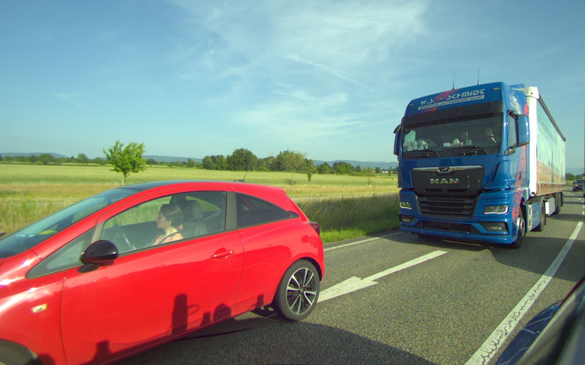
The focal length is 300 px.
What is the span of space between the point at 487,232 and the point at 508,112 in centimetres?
244

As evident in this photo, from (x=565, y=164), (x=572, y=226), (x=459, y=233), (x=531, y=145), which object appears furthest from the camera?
(x=565, y=164)

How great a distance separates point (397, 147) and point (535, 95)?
12.9 feet

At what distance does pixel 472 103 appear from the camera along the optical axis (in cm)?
675

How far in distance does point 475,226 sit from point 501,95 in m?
2.73

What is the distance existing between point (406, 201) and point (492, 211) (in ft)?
6.34

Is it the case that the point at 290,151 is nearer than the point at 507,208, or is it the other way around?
the point at 507,208

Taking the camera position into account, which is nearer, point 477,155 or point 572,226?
point 477,155

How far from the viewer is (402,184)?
7726 mm

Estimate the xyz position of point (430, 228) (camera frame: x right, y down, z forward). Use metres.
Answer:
(3.37, 1.14, 7.18)

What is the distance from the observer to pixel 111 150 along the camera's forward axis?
77.5 ft

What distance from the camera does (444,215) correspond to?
6.92 metres

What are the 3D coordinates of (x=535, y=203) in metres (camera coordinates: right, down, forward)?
(6.64, 0.62, 8.13)

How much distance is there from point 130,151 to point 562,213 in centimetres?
2774

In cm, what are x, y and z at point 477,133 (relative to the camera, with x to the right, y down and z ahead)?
(518, -119, 829)

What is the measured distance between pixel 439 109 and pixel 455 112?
414 mm

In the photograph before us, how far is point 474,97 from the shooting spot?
6.75 m

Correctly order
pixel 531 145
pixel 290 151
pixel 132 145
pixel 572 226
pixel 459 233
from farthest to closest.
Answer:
pixel 290 151, pixel 132 145, pixel 572 226, pixel 531 145, pixel 459 233

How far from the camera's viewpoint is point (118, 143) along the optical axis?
24809 millimetres

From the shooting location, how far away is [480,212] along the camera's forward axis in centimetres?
643

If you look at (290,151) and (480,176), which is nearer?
(480,176)

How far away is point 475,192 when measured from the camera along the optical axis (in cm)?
651

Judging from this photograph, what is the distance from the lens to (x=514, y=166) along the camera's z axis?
6.39 m
